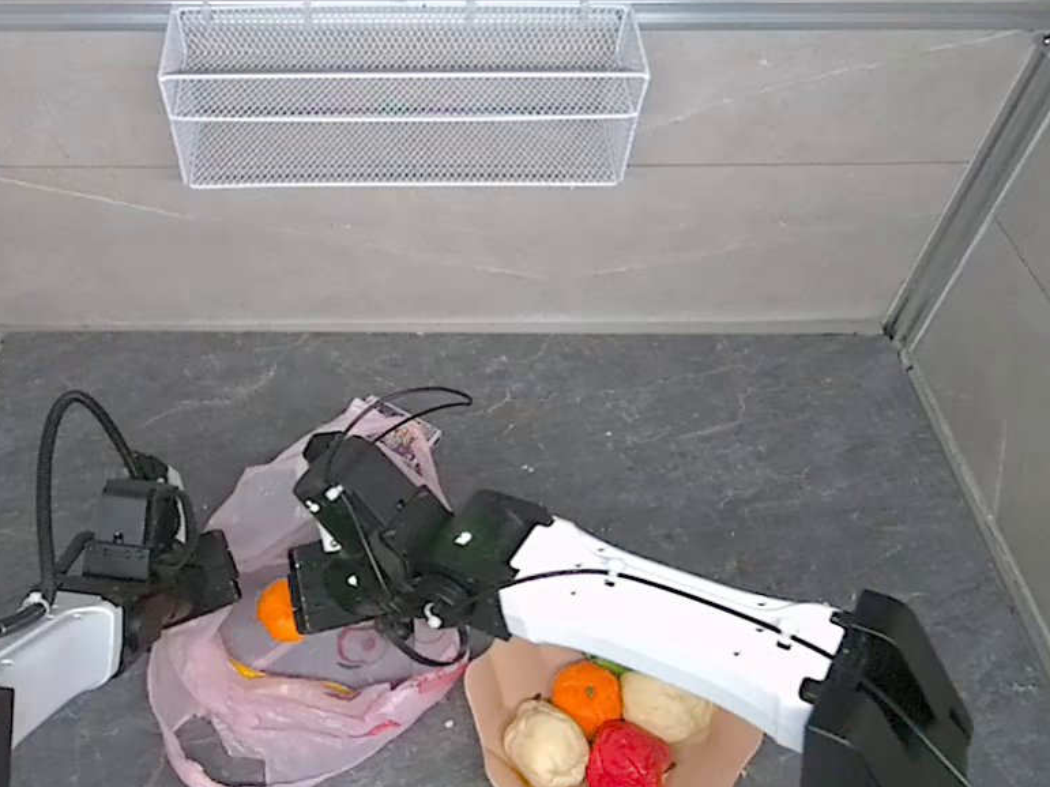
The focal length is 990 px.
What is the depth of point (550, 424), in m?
1.141
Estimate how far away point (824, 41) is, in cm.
98.0
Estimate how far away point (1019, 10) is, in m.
0.943
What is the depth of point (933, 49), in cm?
98.7
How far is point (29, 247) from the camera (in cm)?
117.5
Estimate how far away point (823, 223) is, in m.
1.157
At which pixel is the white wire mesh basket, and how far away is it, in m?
(308, 70), 0.938 m
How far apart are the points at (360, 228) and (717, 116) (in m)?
0.407
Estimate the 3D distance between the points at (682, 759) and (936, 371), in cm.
67.6
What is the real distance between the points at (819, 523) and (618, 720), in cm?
35.4
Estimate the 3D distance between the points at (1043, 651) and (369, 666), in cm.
69.1
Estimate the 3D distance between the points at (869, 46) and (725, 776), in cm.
71.5
